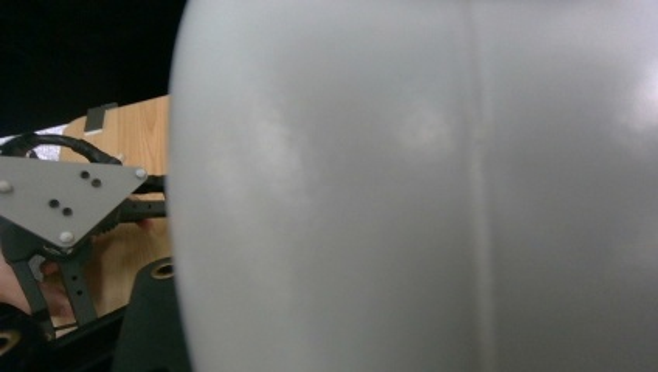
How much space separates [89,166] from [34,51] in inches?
41.78

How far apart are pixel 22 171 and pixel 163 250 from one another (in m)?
0.145

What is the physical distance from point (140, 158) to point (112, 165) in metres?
0.196

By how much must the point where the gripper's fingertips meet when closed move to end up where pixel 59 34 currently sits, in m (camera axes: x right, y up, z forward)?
(-0.749, 0.429, 0.811)

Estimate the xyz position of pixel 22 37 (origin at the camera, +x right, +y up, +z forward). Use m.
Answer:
(-0.811, 0.397, 0.892)

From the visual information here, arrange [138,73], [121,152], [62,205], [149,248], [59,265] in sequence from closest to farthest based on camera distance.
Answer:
[62,205]
[59,265]
[149,248]
[121,152]
[138,73]

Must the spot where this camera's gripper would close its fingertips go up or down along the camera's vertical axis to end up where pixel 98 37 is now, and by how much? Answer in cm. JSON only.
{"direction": "up", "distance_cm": 44.0}

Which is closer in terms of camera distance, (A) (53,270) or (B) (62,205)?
(B) (62,205)

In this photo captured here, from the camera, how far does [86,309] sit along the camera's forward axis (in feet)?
0.705

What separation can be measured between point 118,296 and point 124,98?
105.9 cm

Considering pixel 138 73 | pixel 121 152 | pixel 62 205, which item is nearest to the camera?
pixel 62 205

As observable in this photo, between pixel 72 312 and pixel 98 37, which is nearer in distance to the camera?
pixel 72 312

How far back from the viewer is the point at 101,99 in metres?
1.093

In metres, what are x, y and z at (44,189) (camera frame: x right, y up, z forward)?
(-0.151, -0.002, 0.178)

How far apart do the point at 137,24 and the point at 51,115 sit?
41.4 cm

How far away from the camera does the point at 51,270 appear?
214 millimetres

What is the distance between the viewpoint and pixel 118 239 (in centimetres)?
31.0

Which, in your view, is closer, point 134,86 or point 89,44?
point 89,44

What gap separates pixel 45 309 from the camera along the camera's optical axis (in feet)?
0.657

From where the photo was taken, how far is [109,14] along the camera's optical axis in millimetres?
941

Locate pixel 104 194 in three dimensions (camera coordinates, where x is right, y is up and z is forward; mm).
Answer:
(-129, -4, 194)

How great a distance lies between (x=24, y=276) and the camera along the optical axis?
0.643 feet

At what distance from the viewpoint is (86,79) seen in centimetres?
103.2

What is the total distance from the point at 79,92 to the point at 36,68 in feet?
0.379

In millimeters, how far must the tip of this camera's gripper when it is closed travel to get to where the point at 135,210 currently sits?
209

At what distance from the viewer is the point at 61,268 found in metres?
0.210
